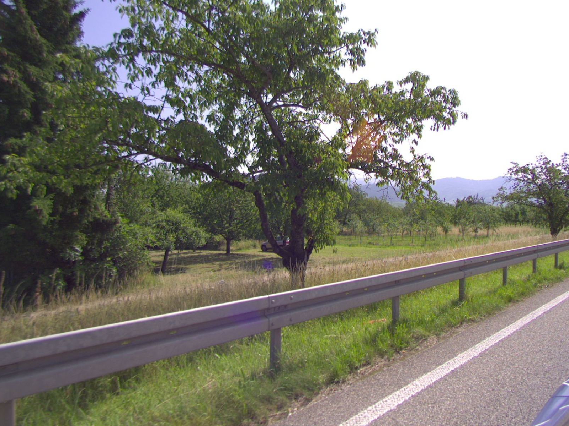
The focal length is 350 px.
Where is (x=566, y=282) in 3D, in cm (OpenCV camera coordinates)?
(599, 143, 741)

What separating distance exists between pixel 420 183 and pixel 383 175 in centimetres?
112

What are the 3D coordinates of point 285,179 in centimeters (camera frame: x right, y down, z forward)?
(3, -66, 706)

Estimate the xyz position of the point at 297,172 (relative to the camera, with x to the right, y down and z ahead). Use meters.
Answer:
(0.27, -0.80, 7.18)

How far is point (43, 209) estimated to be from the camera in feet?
40.1

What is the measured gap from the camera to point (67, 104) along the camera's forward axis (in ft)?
17.8

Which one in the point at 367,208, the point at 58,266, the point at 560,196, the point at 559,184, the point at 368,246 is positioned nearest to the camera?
the point at 58,266

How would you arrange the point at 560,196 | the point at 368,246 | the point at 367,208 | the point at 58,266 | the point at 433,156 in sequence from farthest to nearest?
the point at 367,208 → the point at 368,246 → the point at 560,196 → the point at 58,266 → the point at 433,156

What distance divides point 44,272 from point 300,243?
36.4 ft

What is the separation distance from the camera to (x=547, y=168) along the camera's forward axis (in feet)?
87.4

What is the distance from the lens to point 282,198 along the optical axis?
7898mm

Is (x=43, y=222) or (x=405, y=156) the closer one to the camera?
(x=405, y=156)

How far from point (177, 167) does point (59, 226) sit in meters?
8.45

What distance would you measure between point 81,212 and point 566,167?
3268cm

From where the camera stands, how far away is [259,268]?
2141cm

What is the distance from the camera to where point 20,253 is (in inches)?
529

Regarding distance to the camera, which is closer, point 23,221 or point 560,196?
point 23,221

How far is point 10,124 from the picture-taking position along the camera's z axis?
1329 centimetres

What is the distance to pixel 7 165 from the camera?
6634 mm

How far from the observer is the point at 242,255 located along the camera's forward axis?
2858 centimetres

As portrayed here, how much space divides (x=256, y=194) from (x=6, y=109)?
10.7m

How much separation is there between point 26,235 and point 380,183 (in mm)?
13387

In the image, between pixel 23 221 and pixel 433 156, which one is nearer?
pixel 433 156
